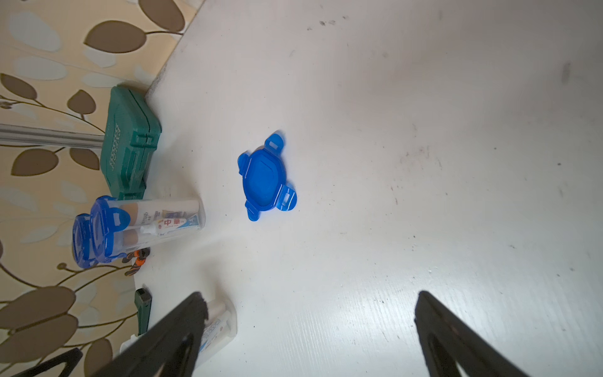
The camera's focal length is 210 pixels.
Question: Determine if the blue four-tab lid at (267,190) is positioned left of the end effector.
Answer: Yes

Question: Going 20 inches along the direction the fingers point: short of the blue four-tab lid at (267,190) still?
Answer: No

